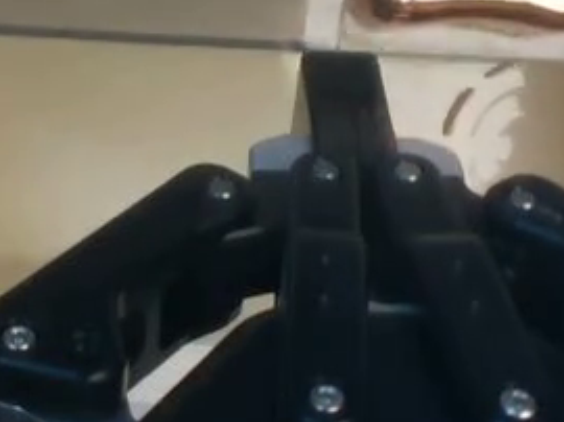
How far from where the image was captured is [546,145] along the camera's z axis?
1.757 ft

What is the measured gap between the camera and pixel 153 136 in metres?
0.516

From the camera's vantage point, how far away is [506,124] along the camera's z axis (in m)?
0.532

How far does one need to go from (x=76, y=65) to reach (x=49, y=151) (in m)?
0.036

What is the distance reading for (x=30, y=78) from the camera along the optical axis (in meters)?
0.506

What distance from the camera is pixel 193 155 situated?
0.518 metres

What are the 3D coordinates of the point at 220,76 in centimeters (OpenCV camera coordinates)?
(-2.5, -5.4, 51.7)

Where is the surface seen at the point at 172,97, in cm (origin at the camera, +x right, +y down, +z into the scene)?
(-4.4, -4.6, 51.5)

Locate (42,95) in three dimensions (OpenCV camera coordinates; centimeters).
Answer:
(-9.6, -4.7, 50.8)

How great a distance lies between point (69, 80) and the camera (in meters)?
0.509

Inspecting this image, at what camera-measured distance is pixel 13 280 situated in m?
0.489

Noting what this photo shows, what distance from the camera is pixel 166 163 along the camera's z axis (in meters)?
0.517

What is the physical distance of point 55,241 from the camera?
51.5 cm
